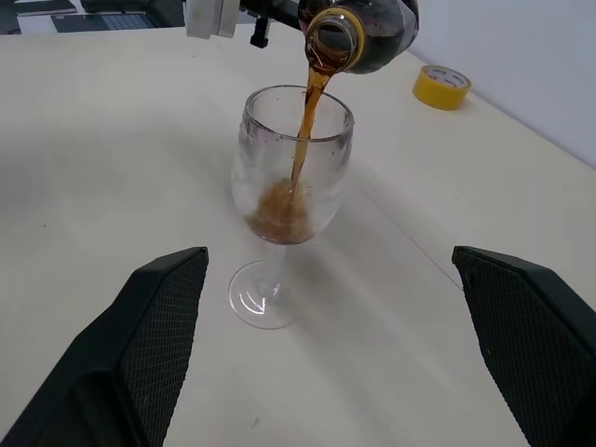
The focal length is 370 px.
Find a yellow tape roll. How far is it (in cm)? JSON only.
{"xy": [441, 88], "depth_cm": 58.9}
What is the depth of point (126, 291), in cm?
7.1
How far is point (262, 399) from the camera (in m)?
0.26
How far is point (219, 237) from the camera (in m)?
0.35
